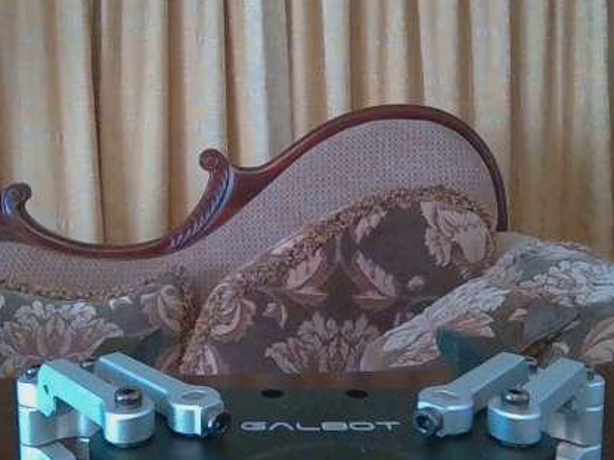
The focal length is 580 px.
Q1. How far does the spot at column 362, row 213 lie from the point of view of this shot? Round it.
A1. about 1.4m

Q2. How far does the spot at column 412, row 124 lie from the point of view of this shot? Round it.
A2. about 1.6m

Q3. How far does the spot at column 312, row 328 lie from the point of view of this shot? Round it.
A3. about 1.3m

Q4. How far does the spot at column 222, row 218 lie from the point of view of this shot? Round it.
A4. about 1.6m

